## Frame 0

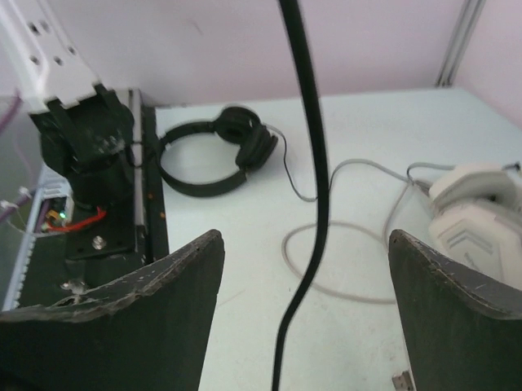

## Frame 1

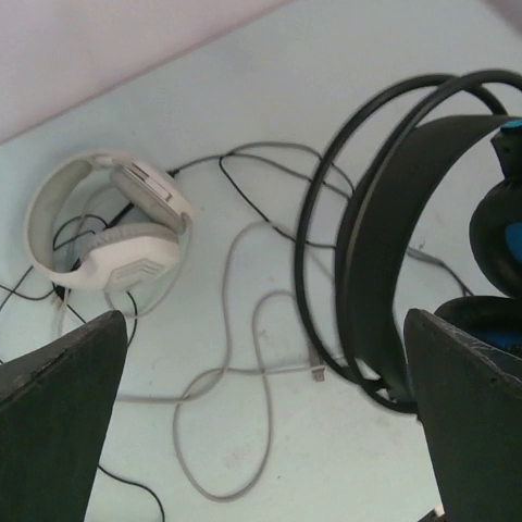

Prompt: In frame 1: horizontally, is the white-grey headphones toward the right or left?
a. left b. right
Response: a. left

